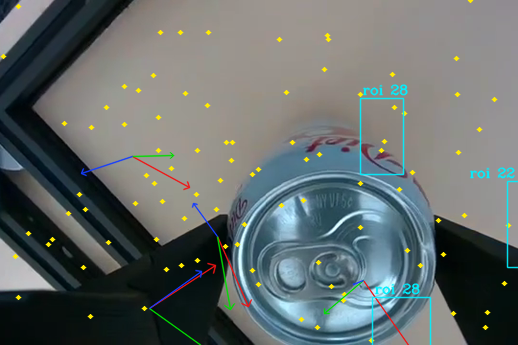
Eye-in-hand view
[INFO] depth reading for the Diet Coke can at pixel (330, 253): 82 millimeters
